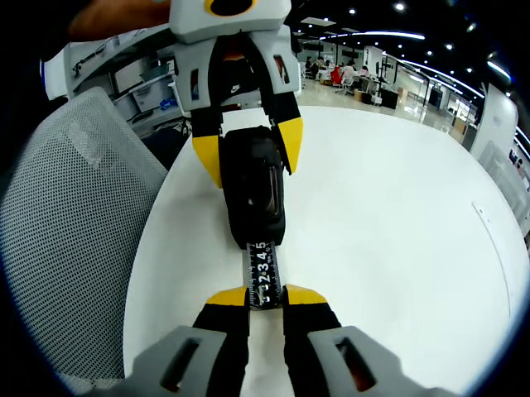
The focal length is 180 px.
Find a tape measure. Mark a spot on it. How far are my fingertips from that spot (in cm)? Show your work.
Where the fingertips would meet: pixel (273, 284), depth ~ 12.5 cm
Tape measure: pixel (263, 276), depth ~ 12.0 cm
Forward = object depth - fingertip depth = 12.0 - 12.5 = -0.5 cm
Right of the fingertips ~ -0.7 cm
Down from the fingertips ~ -0.9 cm
Total distance = sqrt(forward**2 + right**2 + down**2) = sqrt((-0.5)**2 + (-0.7)**2 + (-0.9)**2) = 1.2 cm
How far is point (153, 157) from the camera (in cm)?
23.7
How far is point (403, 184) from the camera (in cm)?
21.0
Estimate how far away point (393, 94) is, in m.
3.083
